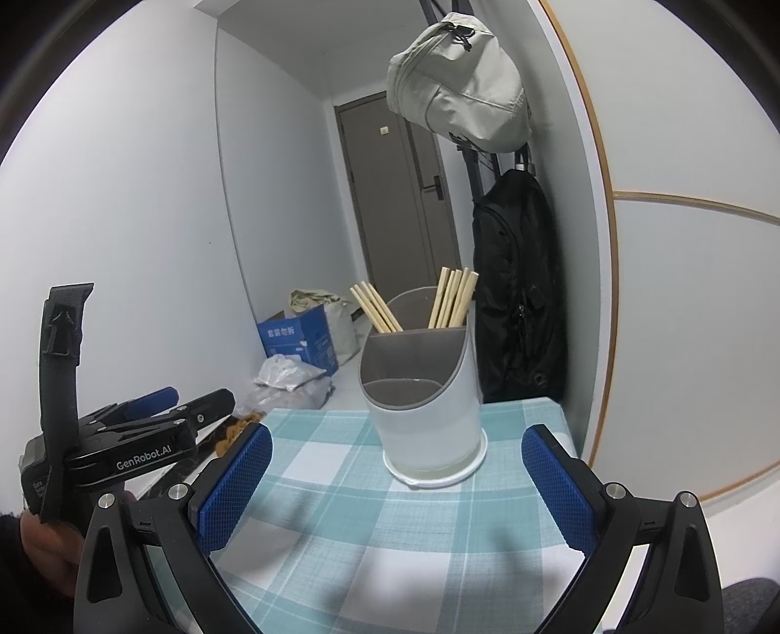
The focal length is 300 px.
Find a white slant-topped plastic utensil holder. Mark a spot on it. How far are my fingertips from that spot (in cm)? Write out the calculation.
Where the fingertips would meet: pixel (401, 420), depth ≈ 12.9 cm
White slant-topped plastic utensil holder: pixel (404, 410), depth ≈ 24.3 cm
Forward = object depth - fingertip depth = 24.3 - 12.9 = 11.4 cm
Right of the fingertips ≈ 0.4 cm
Down from the fingertips ≈ 2.3 cm
Total distance = √(forward² + right² + down²) = √(11.4² + 0.4² + 2.3²) = 11.6 cm
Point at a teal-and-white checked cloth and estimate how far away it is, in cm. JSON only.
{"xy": [331, 546], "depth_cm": 22.0}
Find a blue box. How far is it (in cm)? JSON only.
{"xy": [304, 335], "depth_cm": 139.0}
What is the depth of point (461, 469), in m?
0.275
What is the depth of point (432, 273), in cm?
257.6
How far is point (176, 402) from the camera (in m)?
0.223
